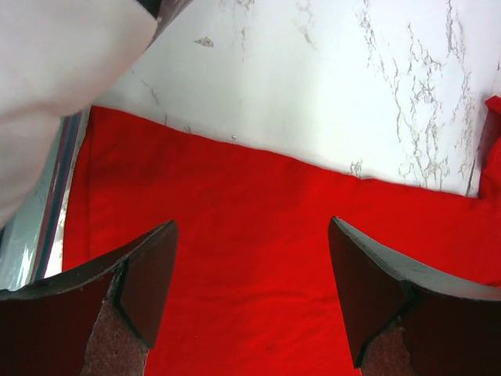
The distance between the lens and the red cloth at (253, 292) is 23.1 centimeters.
